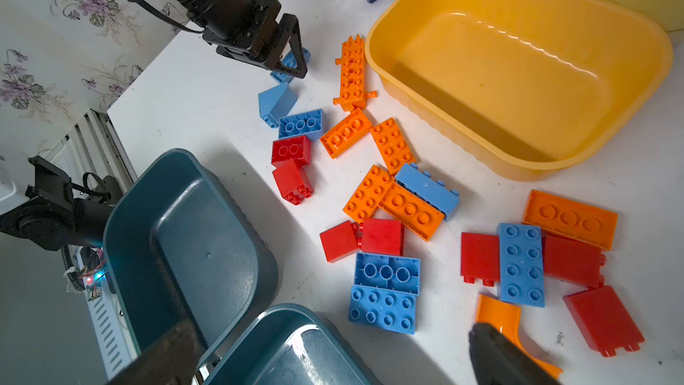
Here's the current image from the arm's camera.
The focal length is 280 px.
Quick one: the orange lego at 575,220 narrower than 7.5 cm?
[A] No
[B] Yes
B

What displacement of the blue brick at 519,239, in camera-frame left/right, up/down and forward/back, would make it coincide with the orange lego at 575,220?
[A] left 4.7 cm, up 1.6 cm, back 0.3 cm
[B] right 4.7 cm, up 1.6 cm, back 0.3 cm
B

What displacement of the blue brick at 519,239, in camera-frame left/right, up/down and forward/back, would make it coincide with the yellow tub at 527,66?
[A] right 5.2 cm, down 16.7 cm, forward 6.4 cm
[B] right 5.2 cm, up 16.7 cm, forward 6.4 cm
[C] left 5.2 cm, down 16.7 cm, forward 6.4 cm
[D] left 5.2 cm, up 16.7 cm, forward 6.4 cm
B

